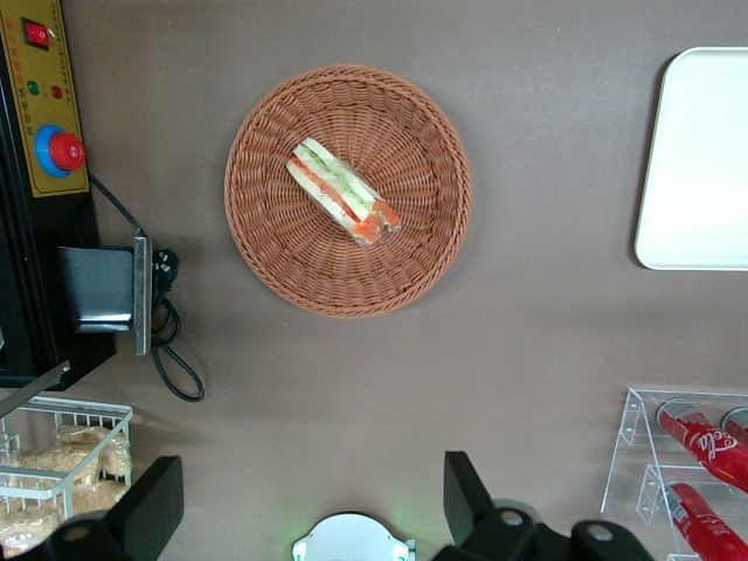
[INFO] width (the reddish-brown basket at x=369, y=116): 290 millimeters
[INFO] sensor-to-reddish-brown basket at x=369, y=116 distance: 546 millimeters
